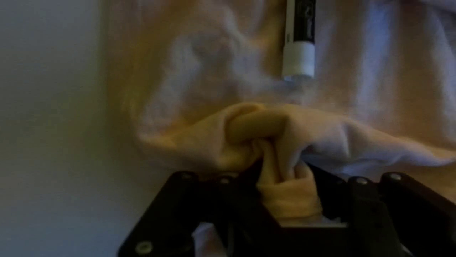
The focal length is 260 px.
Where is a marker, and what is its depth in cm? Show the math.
Position in the image: (300, 54)
Endpoints: (284, 39), (314, 41)
Size in pixels = √((314 - 284)² + (41 - 39)²) = 30 px
Actual size ≈ 1.7 cm
Depth = focal length × actual size / size in pixels = 260 × 1.7 / 30 = 14.7 cm
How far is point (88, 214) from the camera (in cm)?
15.6
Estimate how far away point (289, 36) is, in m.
0.15
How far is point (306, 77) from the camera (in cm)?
15.7
